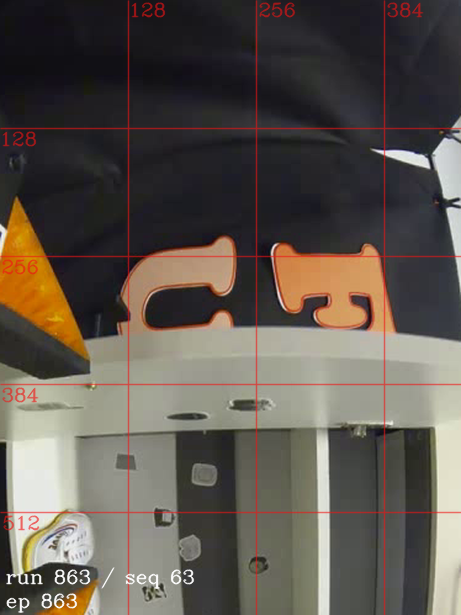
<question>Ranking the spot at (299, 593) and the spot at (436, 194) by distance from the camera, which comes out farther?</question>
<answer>the spot at (436, 194)</answer>
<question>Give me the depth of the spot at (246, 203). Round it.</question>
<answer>approx. 102 cm</answer>
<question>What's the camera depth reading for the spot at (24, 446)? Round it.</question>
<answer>approx. 48 cm</answer>
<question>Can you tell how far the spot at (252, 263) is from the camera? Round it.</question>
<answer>approx. 94 cm</answer>
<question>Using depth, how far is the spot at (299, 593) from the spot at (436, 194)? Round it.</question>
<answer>approx. 118 cm</answer>
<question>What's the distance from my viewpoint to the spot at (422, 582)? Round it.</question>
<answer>approx. 37 cm</answer>
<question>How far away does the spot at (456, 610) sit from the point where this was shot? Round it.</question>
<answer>approx. 32 cm</answer>
